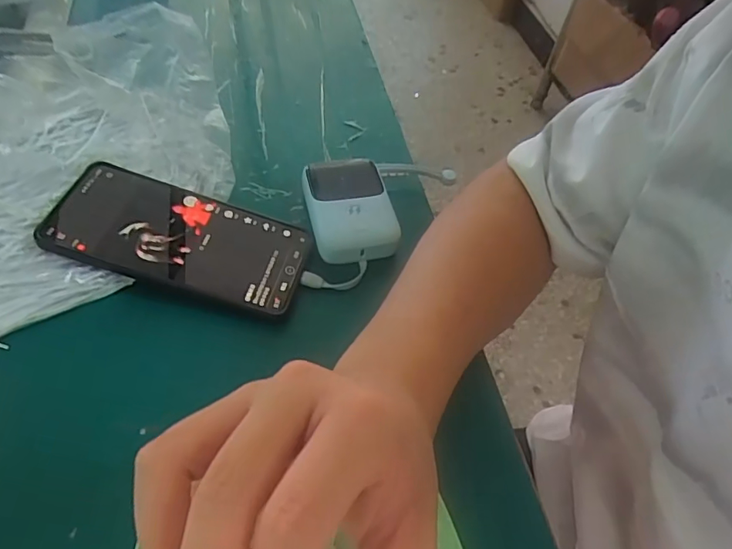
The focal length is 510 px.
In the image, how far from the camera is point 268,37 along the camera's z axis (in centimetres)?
54.7

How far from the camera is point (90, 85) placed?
407 mm

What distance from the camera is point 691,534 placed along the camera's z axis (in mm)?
262

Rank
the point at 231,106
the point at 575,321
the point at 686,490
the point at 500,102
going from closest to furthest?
the point at 686,490
the point at 231,106
the point at 575,321
the point at 500,102

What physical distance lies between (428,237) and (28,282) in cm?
25.1

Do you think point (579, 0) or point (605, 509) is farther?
point (579, 0)

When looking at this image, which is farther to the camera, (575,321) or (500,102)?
(500,102)

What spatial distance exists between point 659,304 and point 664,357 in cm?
3.0

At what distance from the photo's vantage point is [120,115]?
0.406m

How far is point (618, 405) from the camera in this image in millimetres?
320

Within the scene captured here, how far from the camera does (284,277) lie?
34.5 centimetres

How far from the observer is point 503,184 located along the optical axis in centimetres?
34.4

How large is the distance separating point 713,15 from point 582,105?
89 millimetres

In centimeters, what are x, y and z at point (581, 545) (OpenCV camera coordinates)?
(13.9, 17.5, 33.2)

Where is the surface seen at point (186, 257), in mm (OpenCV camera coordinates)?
(-117, -11, 335)

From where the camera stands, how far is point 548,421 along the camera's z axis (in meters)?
0.448

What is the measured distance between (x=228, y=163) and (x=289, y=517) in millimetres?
320

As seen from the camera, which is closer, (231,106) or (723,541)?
(723,541)

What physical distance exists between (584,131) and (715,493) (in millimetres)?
200

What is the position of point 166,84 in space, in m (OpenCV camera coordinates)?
(-0.161, -0.153, 0.415)

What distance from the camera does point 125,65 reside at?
415mm

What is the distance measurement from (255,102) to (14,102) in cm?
19.1

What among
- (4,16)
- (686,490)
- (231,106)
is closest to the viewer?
(686,490)
